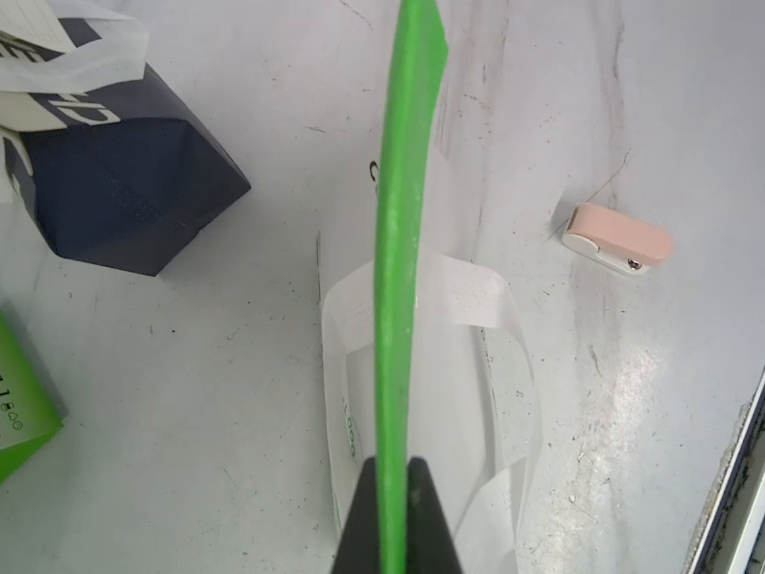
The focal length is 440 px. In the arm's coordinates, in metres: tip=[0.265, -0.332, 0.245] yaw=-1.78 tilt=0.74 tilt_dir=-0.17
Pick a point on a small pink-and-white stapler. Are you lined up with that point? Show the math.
Small pink-and-white stapler: at (615, 239)
Spot straight below the gripper: (400, 395)
Gap right in the picture ≈ 0.148 m
Gap up in the picture ≈ 0.096 m
Picture right, in the arm's axes = (cos(yaw), sin(yaw)) = (cos(-1.78), sin(-1.78)) = (-0.208, -0.978)
Picture up, in the arm's axes = (-sin(yaw), cos(yaw)) = (0.978, -0.208)
Move = gap right * picture right + gap up * picture up = 0.148 * (-0.208, -0.978) + 0.096 * (0.978, -0.208) = (0.063, -0.165) m
New position = tip + move = (0.265, -0.332) + (0.063, -0.165) = (0.328, -0.497) m
Length of the move = sqrt(0.063^2 + (-0.165)^2) = 0.177 m
Lined up (within 0.02 m)? 0.177 >= 0.02, so no
